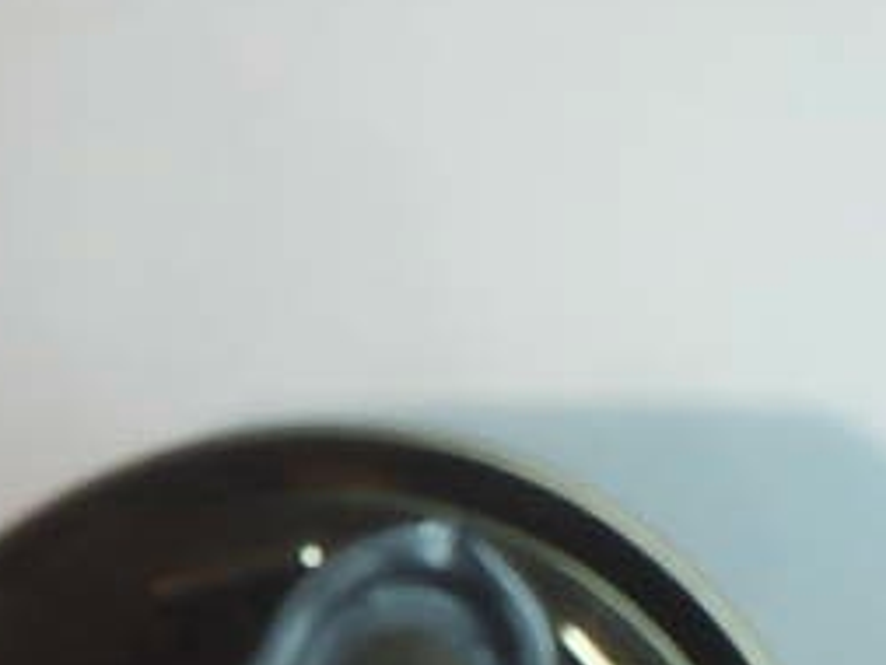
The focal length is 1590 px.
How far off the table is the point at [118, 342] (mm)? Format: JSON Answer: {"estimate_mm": 0}
